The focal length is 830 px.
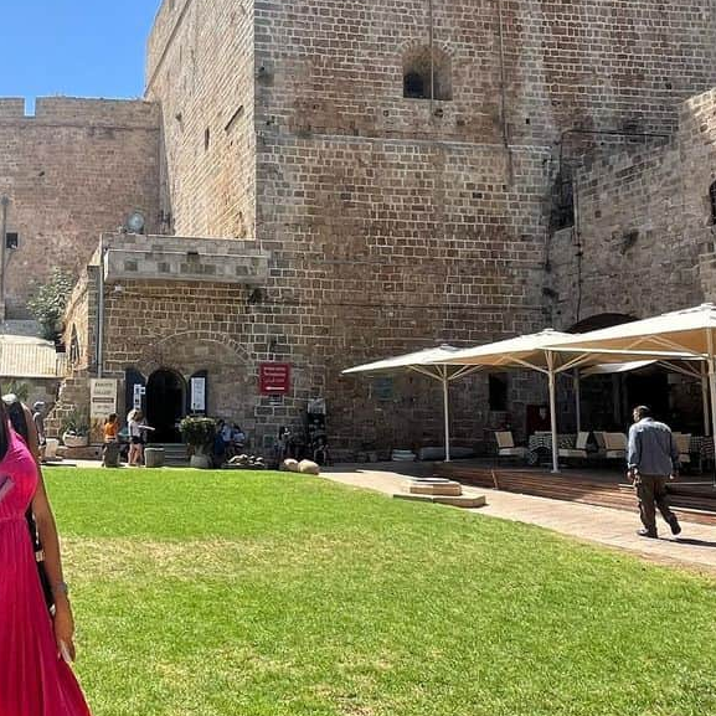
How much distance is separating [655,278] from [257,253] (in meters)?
7.67

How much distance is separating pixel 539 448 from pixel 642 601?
9944mm

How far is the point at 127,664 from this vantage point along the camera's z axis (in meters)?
3.91

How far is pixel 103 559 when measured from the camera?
6214 millimetres

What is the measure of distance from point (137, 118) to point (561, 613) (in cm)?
2596

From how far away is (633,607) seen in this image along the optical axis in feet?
18.5

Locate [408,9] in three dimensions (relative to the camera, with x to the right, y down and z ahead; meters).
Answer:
(1.07, -7.75, 18.46)

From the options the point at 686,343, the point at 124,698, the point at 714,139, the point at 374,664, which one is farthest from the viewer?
the point at 714,139

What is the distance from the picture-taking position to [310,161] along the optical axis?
17517 mm

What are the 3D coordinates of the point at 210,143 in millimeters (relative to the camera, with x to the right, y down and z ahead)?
(-3776, -5458, 20541)

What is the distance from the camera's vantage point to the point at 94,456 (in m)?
15.7

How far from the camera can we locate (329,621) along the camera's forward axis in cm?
489

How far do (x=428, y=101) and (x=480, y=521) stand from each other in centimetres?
1176

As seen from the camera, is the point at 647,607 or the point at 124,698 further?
the point at 647,607

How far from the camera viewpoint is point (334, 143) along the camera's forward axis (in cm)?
1767

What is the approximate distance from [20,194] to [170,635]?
25.4 meters

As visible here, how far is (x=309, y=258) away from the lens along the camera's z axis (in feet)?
56.8

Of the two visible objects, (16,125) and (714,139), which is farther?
(16,125)

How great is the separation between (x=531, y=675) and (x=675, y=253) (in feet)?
44.2

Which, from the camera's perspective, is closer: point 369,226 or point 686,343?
point 686,343

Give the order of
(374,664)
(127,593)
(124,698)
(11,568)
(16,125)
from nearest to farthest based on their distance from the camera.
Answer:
(11,568), (124,698), (374,664), (127,593), (16,125)

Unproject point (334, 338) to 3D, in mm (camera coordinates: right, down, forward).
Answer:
(-544, -425, 17406)

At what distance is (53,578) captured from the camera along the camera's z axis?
216 cm
